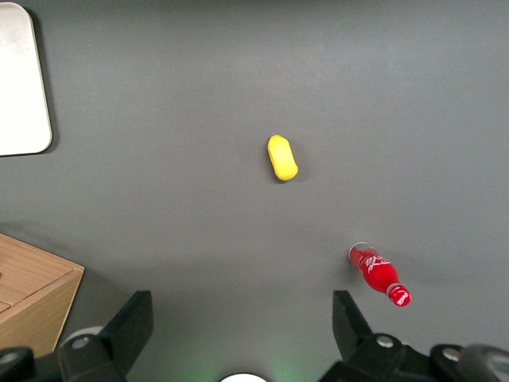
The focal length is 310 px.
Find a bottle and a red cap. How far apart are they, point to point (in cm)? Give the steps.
Bottle: pixel (380, 274), depth ~ 48.6 cm
Red cap: pixel (398, 294), depth ~ 43.5 cm
Gap in the image plane ~ 1.5 cm
Depth gap = 48.6 - 43.5 = 5.1 cm
Straight-line distance = sqrt(gap in the image plane**2 + depth gap**2) = sqrt(1.5**2 + 5.1**2) = 5.3 cm
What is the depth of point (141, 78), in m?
0.566
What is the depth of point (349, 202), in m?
0.605
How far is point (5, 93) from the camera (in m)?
0.566
